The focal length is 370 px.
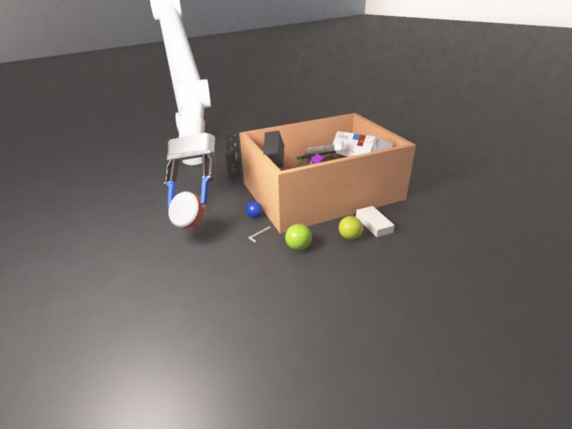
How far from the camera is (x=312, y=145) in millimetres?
1205

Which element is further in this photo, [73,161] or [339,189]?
[73,161]

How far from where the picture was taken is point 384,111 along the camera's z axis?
1.765 m

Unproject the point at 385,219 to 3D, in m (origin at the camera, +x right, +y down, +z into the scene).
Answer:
(0.258, 0.012, 0.960)

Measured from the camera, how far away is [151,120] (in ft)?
5.655

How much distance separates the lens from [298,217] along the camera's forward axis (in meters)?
0.954

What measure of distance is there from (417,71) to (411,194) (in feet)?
5.468

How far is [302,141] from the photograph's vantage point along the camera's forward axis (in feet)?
3.877

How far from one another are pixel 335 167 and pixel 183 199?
0.377m

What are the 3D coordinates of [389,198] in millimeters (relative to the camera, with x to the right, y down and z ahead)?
(294, -46, 1056)

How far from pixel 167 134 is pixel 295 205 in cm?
88.0

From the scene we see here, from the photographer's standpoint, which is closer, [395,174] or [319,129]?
[395,174]

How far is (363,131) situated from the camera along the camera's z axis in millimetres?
1181

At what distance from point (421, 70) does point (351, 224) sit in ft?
6.499

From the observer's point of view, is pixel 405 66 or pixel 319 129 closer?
pixel 319 129

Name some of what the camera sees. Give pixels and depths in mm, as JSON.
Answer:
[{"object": "box", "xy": [375, 221], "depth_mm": 953}, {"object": "bolt", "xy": [330, 148], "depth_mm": 1070}, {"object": "ball", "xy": [254, 209], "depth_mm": 988}, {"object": "block", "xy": [274, 148], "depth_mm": 962}]

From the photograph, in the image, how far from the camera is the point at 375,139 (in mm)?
1003

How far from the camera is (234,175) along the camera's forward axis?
1.212 meters
